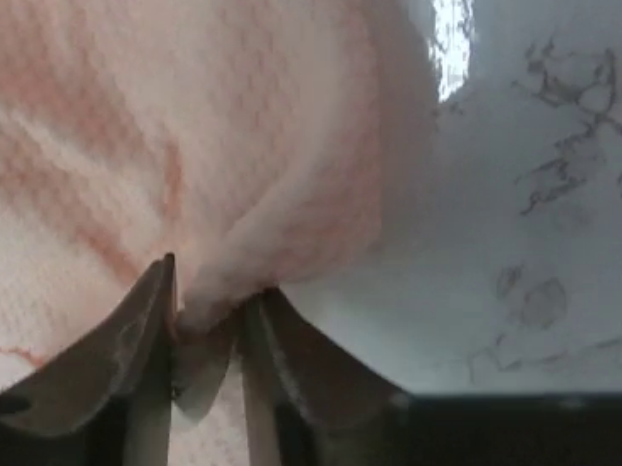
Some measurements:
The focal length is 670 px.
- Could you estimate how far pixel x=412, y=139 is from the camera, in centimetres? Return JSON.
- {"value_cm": 12.9}
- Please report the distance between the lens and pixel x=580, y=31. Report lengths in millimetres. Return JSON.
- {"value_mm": 108}
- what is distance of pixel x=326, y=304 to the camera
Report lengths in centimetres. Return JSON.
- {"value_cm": 15.5}
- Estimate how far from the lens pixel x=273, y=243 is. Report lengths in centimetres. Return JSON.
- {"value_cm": 12.8}
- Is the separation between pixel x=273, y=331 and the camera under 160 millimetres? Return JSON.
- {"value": true}
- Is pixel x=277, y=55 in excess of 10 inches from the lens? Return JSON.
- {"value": false}
